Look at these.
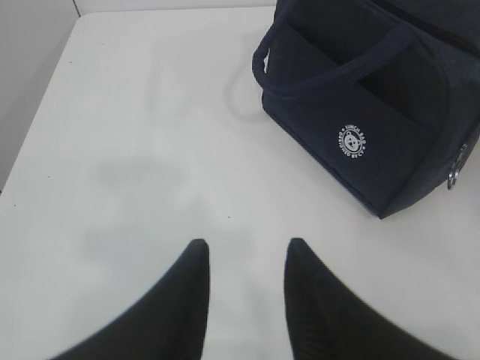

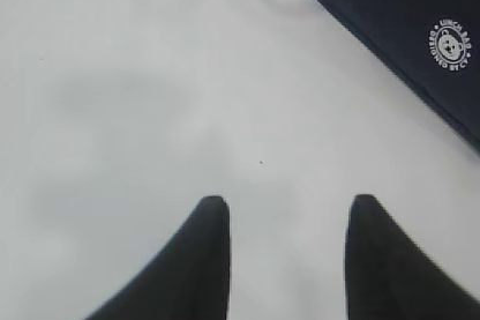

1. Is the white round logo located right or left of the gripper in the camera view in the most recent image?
Right.
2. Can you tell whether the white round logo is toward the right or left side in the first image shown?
Right.
